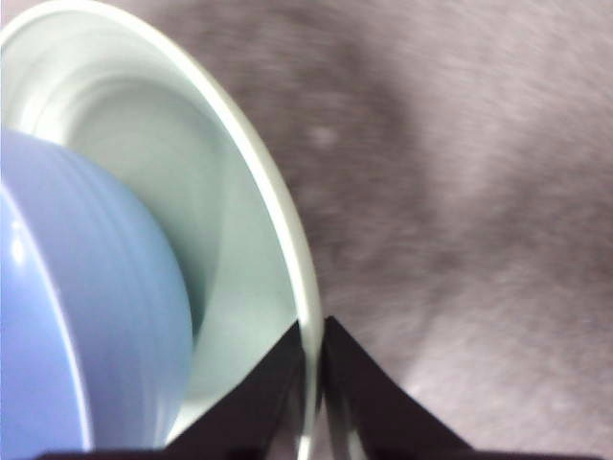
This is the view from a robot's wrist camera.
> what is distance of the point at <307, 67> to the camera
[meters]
~0.148 m.
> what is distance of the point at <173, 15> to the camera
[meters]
~0.179 m.
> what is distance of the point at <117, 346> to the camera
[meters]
~0.105 m.
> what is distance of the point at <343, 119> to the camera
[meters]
~0.142 m.
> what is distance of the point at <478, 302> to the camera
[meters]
~0.124 m.
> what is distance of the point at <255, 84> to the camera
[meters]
~0.159 m.
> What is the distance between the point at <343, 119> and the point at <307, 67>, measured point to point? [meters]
~0.023 m.
